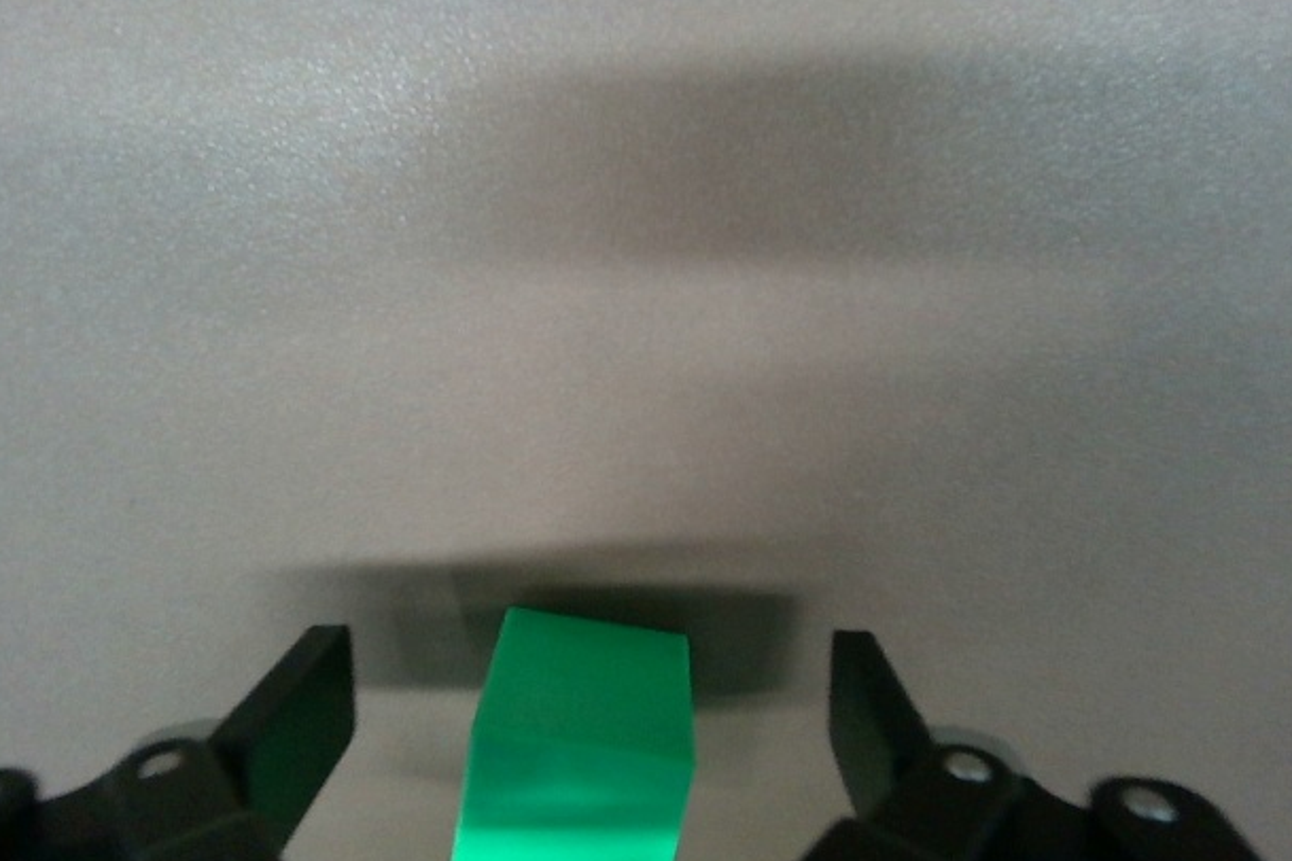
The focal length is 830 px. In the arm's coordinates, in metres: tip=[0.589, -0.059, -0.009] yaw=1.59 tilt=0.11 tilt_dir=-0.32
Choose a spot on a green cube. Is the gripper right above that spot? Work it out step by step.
Green cube: at (580, 741)
Spot straight below the gripper: (593, 682)
Offset right in the image ≈ 0.002 m
Offset up in the image ≈ 0.013 m (measured parallel to the ground, though from here the point appears below the landing spot)
Image right, in the arm's axes = (cos(yaw), sin(yaw)) = (cos(1.59), sin(1.59)) = (-0.019, 1.000)
Image up, in the arm's axes = (-sin(yaw), cos(yaw)) = (-1.000, -0.019)
Move = offset right × image right + offset up × image up = 0.002 × (-0.019, 1.000) + 0.013 × (-1.000, -0.019) = (-0.013, 0.002) m
New position = tip + move = (0.589, -0.059) + (-0.013, 0.002) = (0.576, -0.057) m
Distance to move = √((-0.013)² + 0.002²) = 0.013 m
Lined up (within 0.02 m)? 0.013 < 0.02, so yes
